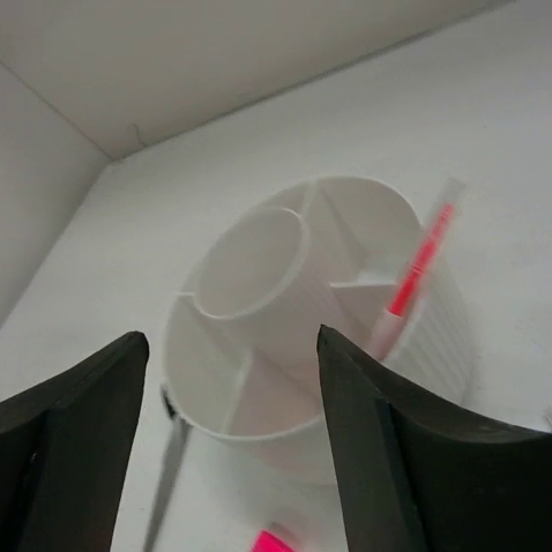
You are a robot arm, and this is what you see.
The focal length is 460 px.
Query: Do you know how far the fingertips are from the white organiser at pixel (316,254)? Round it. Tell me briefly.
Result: About 7 centimetres straight-line.
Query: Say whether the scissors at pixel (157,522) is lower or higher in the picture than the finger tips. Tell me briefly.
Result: In the picture, the scissors at pixel (157,522) appears lower than the finger tips.
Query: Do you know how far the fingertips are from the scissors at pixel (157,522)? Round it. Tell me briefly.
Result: About 22 centimetres straight-line.
